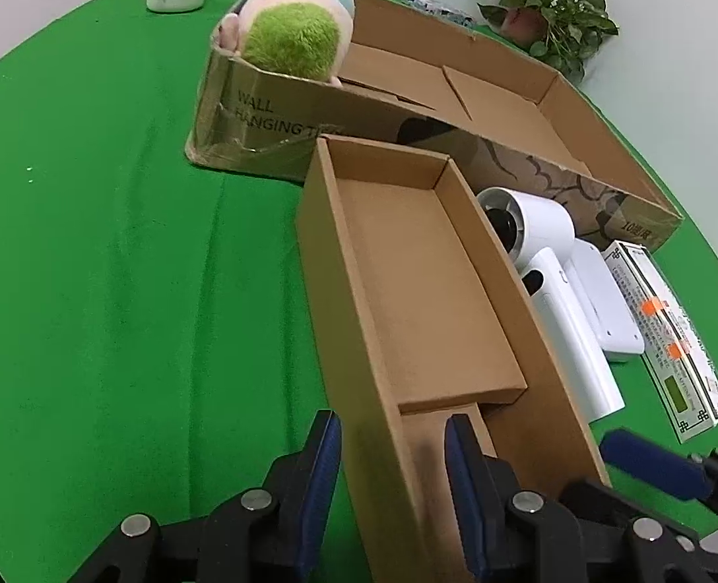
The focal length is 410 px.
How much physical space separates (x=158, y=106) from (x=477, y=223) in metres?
0.266

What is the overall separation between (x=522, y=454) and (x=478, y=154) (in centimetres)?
17.8

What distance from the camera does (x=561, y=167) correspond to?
252 mm

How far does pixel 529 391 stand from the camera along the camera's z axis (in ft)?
0.520

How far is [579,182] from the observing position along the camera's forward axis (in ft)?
0.862

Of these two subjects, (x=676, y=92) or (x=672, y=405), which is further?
(x=676, y=92)

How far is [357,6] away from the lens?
1.430ft

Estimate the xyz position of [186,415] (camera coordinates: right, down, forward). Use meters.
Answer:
(-0.072, 0.050, 0.151)

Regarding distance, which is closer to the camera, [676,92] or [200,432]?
[200,432]

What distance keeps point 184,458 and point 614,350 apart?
262mm

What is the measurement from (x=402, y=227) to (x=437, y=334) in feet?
0.206

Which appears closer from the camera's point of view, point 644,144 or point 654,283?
point 654,283

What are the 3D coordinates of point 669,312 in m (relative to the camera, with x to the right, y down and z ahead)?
(0.253, 0.014, 0.263)

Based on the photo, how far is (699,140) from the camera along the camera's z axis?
0.618 metres

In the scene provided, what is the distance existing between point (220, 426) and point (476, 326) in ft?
0.382

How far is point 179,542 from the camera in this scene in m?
0.065

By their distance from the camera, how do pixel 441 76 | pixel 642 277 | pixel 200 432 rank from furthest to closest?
pixel 441 76 → pixel 642 277 → pixel 200 432

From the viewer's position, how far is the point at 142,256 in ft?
0.629

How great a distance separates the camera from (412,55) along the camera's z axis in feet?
1.608

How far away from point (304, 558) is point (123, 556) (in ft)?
0.115

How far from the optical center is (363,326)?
0.440ft

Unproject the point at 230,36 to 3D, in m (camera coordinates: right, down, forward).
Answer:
(-0.083, -0.160, 0.210)

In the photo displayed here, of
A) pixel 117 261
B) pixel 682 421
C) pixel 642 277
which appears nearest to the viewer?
pixel 117 261
